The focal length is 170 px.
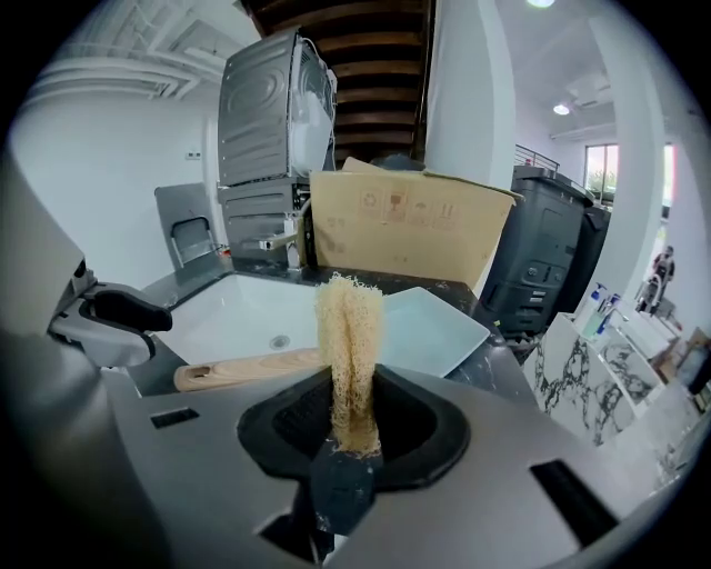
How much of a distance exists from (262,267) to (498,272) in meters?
1.076

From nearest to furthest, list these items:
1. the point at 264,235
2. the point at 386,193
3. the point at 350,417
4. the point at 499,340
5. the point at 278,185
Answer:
the point at 350,417
the point at 499,340
the point at 386,193
the point at 278,185
the point at 264,235

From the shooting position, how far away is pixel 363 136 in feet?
5.555

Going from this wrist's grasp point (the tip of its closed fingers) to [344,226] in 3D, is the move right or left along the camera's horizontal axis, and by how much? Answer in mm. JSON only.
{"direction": "left", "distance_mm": 29}

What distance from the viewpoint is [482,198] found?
1.020 feet

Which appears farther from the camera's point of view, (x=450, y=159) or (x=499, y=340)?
(x=450, y=159)

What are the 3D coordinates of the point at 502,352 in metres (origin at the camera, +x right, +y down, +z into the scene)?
(0.243, 0.117, 0.218)

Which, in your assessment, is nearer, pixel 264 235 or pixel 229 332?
pixel 229 332

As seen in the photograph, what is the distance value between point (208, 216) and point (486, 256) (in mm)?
2791

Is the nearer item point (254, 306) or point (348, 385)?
point (348, 385)

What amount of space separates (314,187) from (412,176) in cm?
25.3

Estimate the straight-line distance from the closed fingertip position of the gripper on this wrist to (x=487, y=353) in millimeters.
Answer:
252

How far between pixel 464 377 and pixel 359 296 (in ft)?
0.675

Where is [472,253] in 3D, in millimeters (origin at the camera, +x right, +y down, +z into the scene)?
(311, -80, 399)

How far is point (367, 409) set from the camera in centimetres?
9.1

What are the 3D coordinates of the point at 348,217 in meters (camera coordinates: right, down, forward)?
(-0.026, -0.177, 0.429)

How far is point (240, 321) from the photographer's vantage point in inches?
17.25

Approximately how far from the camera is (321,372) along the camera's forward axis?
8.9cm

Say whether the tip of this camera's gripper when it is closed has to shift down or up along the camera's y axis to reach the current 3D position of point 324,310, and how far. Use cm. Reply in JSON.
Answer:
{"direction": "up", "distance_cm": 3.5}

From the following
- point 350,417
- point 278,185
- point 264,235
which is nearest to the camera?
point 350,417

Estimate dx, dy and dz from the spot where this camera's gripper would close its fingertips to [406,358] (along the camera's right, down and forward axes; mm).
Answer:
(75, 54, 115)

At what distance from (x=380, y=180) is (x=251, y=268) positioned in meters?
0.468

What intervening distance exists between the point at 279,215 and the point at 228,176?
411mm

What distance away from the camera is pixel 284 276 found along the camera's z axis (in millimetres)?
452

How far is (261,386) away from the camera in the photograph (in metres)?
0.064

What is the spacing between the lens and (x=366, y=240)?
45.2 cm

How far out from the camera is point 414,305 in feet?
1.078
